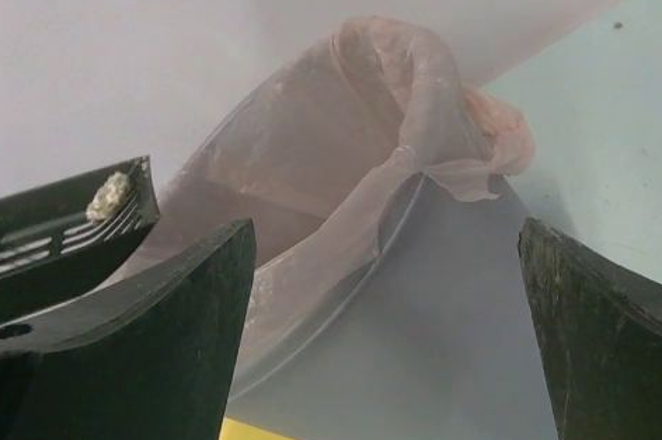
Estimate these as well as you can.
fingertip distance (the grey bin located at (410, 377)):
13.7 cm.
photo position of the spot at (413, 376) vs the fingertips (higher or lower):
Lower.
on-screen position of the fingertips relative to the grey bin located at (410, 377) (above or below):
Above.
